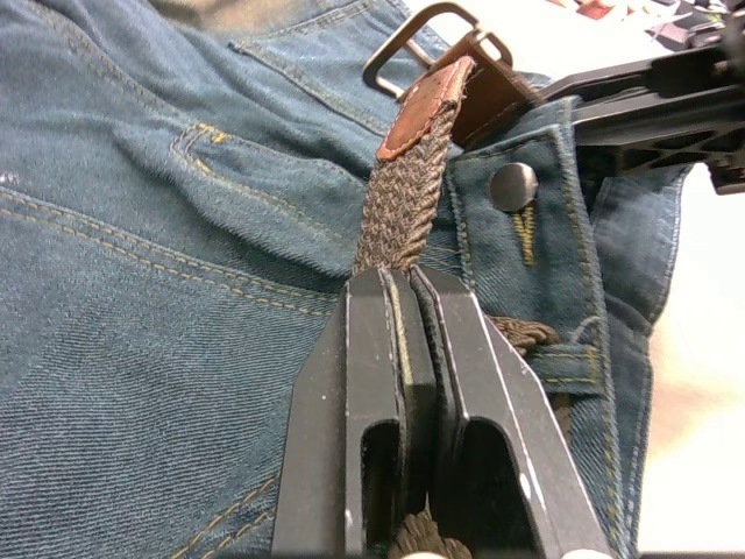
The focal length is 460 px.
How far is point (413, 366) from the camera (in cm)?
6.5
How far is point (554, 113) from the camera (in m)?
0.15
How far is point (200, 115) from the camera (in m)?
0.23
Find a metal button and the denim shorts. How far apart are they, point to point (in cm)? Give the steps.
Metal button: at (513, 185), depth ~ 15.0 cm
Denim shorts: at (184, 165), depth ~ 19.3 cm
Offset in the image plane ~ 12.7 cm
Depth offset = 19.3 - 15.0 = 4.3 cm
Total distance = sqrt(offset in the image plane**2 + depth offset**2) = sqrt(12.7**2 + 4.3**2) = 13.4 cm
